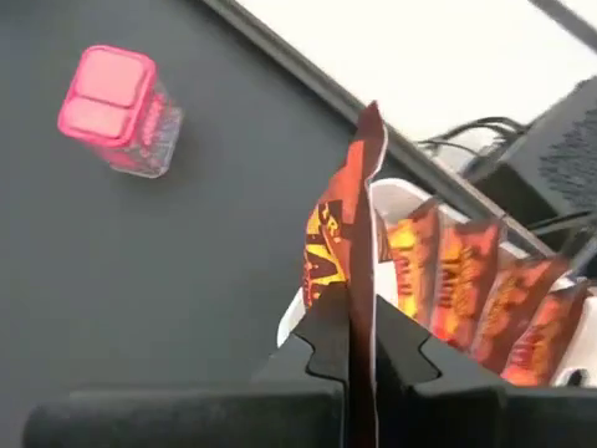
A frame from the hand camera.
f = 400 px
Query: Compute the depth of the point at (363, 293) in camera coordinates. Use centimetres.
Result: approximately 8.4cm
Query: Measure how much further back the point at (505, 176) is relative to the point at (274, 125). Use centimetres.
Result: approximately 31.1cm
Query: Check which of the point at (514, 225) and the point at (62, 122) is farther from the camera.
Result: the point at (514, 225)
Query: Say which is more distant from the camera: the point at (147, 373) or the point at (522, 269).
Result: the point at (147, 373)
Query: Any idea how far the point at (514, 225) is from the point at (522, 269), in centimetres?
Result: approximately 13.5cm
